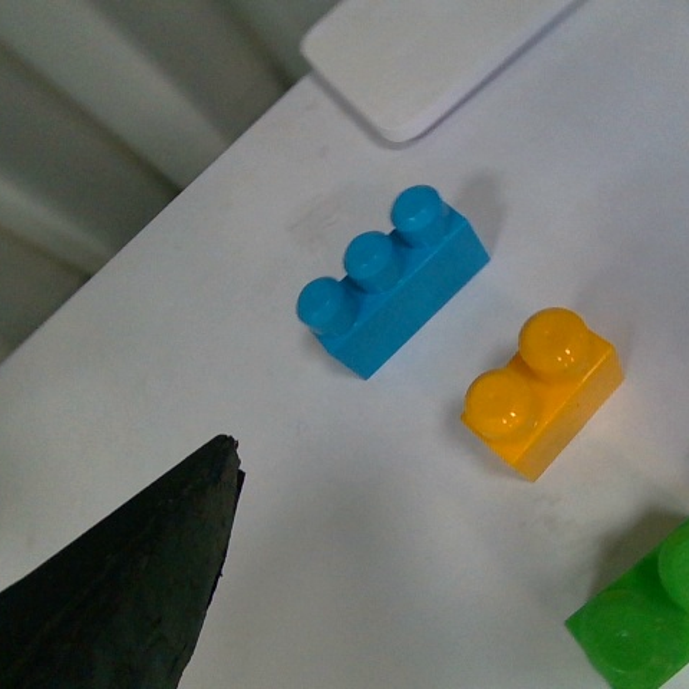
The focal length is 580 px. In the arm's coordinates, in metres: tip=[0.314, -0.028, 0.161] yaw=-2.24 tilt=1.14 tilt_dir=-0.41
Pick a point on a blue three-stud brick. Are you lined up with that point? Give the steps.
Blue three-stud brick: pixel (406, 272)
Where the gripper would land if lowered straight down: (614, 577)
Gap right in the picture ≈ -0.076 m
Gap up in the picture ≈ 0.151 m
Picture right, in the arm's axes = (cos(yaw), sin(yaw)) = (cos(-2.24), sin(-2.24)) = (-0.620, -0.784)
Picture up, in the arm's axes = (-sin(yaw), cos(yaw)) = (0.784, -0.620)
Move = gap right * picture right + gap up * picture up = -0.076 * (-0.620, -0.784) + 0.151 * (0.784, -0.620) = (0.166, -0.034) m
New position = tip + move = (0.314, -0.028) + (0.166, -0.034) = (0.480, -0.062) m
Length of the move = sqrt(0.166^2 + (-0.034)^2) = 0.169 m
Lined up (within 0.02 m)? 0.169 >= 0.02, so no
